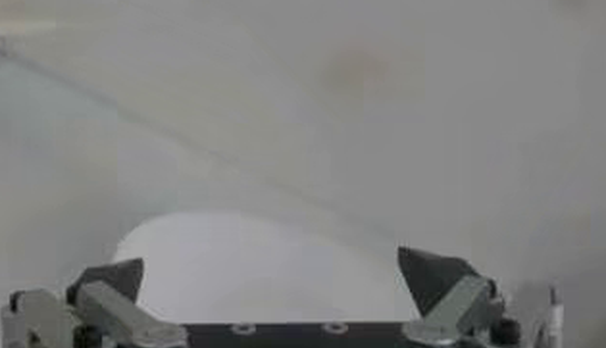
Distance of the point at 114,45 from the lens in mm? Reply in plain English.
654 mm, roughly.
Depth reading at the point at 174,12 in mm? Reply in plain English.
Looks like 646 mm.
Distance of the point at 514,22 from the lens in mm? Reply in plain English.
Roughly 649 mm from the viewpoint.
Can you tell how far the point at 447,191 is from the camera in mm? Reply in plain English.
Its depth is about 695 mm.
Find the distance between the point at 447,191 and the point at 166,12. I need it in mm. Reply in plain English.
Close to 353 mm.
